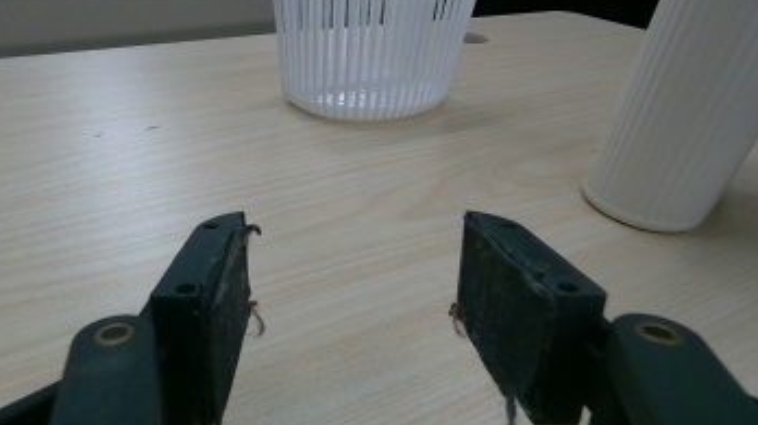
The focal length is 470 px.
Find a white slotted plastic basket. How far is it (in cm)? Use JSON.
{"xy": [371, 7], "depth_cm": 27.4}
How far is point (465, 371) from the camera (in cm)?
16.1
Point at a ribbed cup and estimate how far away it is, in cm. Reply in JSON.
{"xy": [698, 105], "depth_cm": 19.9}
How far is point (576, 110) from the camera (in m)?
0.365
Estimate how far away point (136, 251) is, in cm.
20.7
